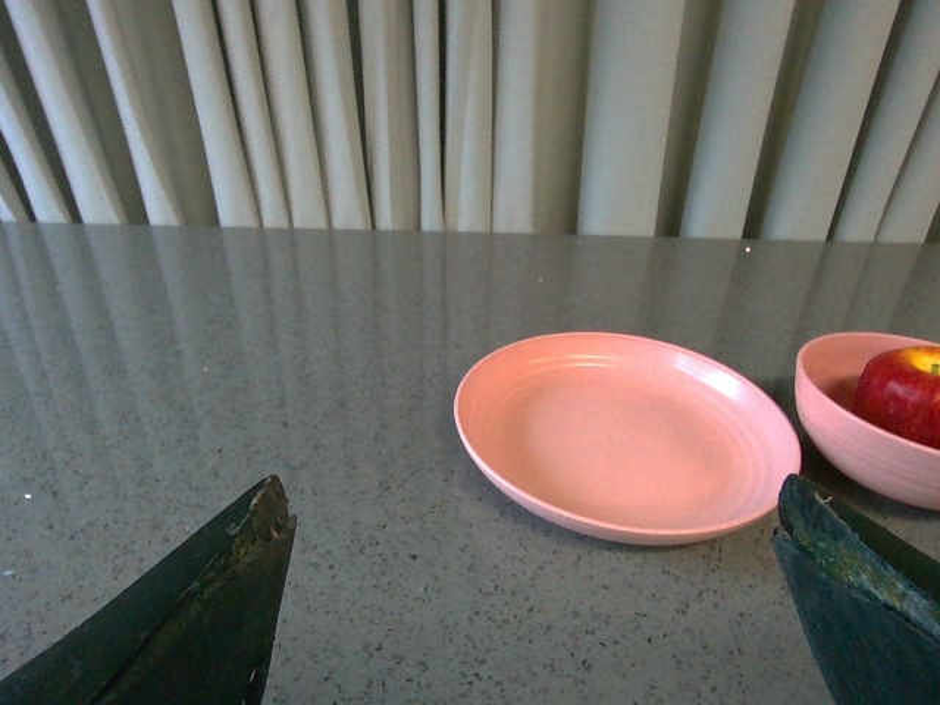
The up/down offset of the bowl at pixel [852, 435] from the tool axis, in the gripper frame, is 10.9 cm down.
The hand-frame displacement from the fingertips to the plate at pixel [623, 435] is 8.6 cm to the right, 15.1 cm down and 21.3 cm forward.
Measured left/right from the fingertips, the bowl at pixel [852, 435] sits 18.4 cm to the right.
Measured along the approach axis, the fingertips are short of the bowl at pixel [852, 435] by 15.7 cm.
